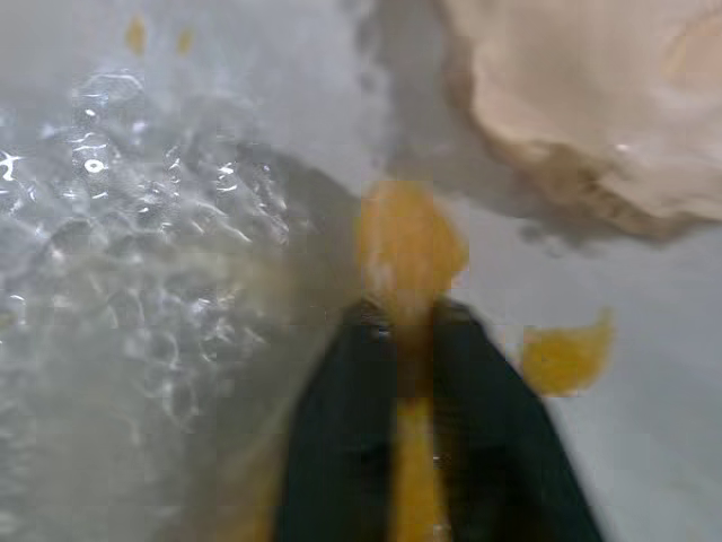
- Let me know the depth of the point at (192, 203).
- ~112 mm
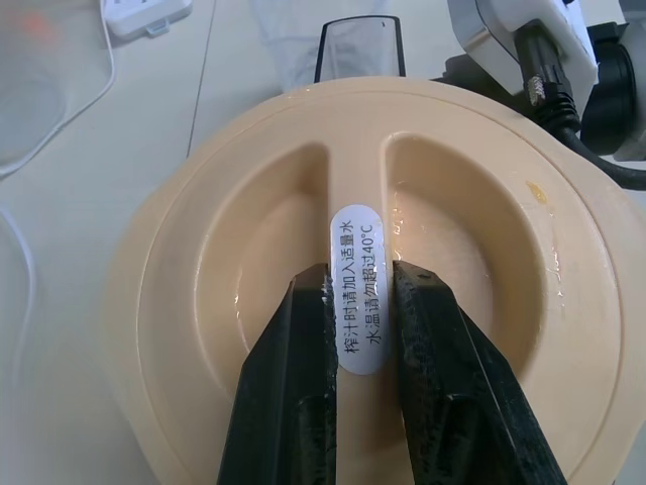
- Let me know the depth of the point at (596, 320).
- ~89 mm
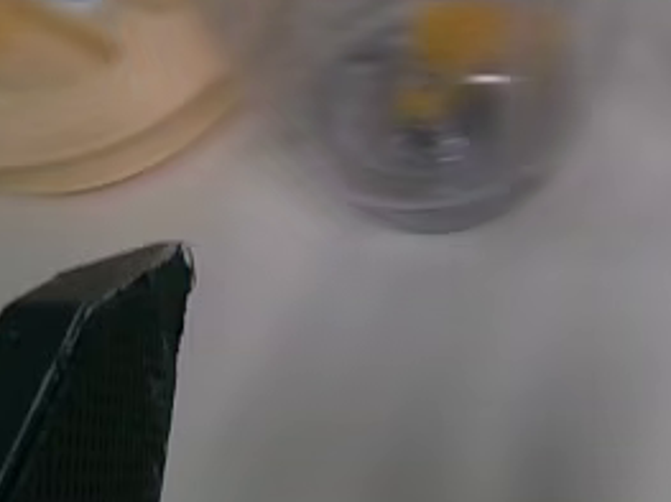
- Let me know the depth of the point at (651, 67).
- ~292 mm
